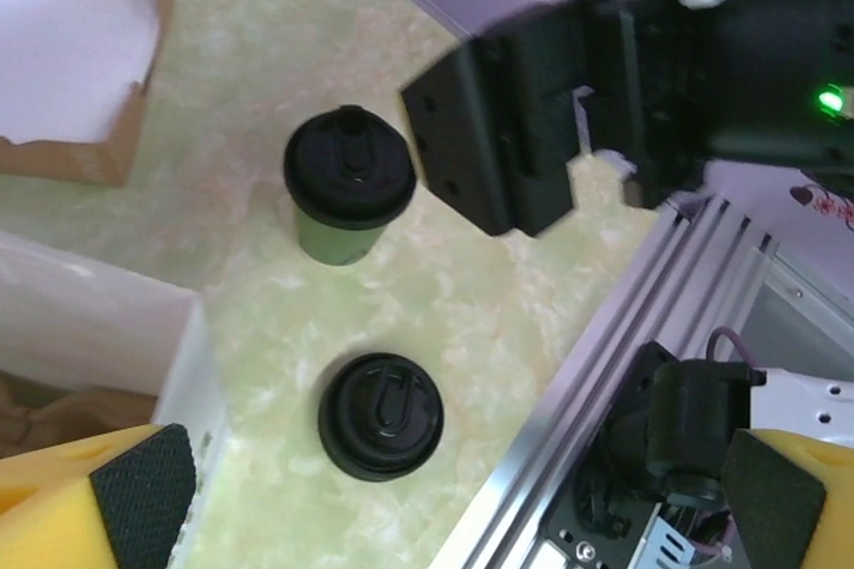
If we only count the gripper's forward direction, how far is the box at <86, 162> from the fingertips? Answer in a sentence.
Measured along the approach axis, the fingertips are short of the box at <86, 162> by 29.8 cm.
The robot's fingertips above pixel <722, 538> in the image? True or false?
True.
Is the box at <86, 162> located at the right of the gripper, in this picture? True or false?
False
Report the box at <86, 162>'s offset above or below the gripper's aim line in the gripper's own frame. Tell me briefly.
Go 6.6 cm down.
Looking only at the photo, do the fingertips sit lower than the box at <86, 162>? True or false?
True.
